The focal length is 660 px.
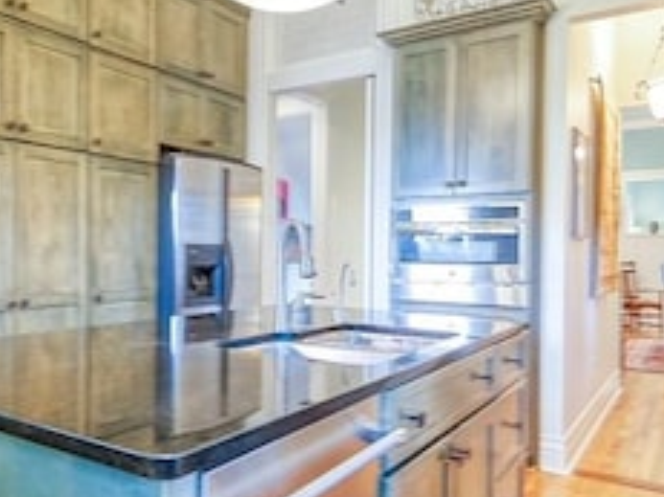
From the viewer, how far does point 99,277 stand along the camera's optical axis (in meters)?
3.54

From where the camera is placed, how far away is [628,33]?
21.0 ft

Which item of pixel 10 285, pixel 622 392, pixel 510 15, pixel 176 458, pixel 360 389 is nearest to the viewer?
pixel 176 458

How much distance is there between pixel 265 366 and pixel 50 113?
236 centimetres

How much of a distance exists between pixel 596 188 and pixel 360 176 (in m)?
2.52

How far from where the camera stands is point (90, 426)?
2.98 feet

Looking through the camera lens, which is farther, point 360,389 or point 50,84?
point 50,84

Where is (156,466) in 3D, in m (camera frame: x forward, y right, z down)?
(0.79, -0.23, 0.27)

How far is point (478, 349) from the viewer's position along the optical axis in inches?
80.1

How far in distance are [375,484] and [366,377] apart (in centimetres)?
25

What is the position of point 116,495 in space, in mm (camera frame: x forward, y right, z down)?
(867, -305, 340)

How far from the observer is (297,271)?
2.47m

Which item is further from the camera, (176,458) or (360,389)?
(360,389)

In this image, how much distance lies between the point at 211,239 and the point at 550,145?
2.07 m

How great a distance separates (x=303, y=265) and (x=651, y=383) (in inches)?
198

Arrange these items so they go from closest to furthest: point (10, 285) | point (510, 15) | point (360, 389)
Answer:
point (360, 389)
point (10, 285)
point (510, 15)

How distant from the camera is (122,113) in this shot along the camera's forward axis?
3703mm

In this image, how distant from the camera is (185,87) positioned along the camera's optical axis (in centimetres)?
423

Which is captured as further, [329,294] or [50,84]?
[329,294]

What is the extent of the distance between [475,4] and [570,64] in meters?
0.64

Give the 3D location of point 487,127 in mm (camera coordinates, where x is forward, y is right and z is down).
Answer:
(3936, 791, -671)

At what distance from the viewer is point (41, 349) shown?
1.58m

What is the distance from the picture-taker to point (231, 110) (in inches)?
185
